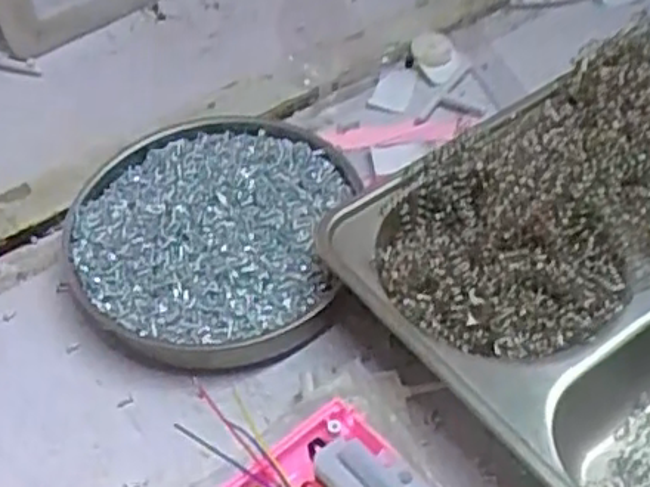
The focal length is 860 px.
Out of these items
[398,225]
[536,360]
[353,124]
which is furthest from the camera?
[353,124]

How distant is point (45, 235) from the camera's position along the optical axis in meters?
0.41

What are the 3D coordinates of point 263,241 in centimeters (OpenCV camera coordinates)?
(-2.7, -0.1, 38.1)

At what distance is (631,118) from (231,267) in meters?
0.18

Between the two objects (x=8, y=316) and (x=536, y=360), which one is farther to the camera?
(x=8, y=316)

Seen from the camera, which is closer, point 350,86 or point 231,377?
point 231,377

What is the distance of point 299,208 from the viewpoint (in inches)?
15.39

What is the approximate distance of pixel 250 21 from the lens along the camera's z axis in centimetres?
50.1

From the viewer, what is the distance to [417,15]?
0.50 m

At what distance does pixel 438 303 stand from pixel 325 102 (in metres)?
0.17

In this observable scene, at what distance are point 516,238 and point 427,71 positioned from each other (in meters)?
0.17

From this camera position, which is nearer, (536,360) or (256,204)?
(536,360)

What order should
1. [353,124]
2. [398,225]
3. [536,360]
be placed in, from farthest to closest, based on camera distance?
[353,124]
[398,225]
[536,360]

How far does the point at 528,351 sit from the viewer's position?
0.32m

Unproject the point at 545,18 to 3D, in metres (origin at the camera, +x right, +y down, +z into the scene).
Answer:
(0.129, -0.131, 0.504)

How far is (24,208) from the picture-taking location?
1.363 ft

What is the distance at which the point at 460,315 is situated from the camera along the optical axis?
327mm

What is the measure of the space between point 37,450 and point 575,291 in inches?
8.72

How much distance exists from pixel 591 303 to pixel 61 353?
0.724ft

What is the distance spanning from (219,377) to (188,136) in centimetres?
12.5

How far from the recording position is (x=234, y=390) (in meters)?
0.35

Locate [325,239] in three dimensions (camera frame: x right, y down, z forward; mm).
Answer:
(0, -2, 351)

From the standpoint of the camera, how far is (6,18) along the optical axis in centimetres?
52.0
